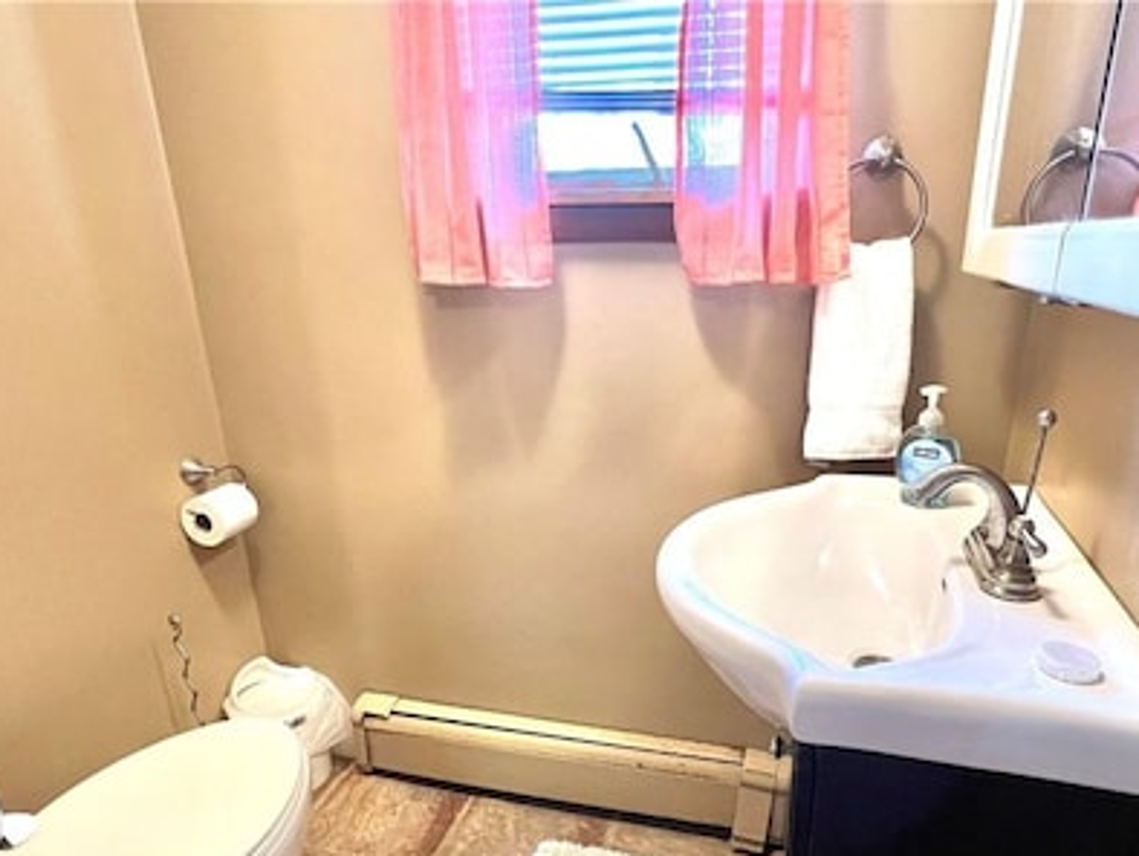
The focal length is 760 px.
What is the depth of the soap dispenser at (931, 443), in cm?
114.5
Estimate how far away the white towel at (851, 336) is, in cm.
120.0
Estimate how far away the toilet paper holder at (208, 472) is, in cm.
152.7
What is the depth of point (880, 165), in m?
1.180
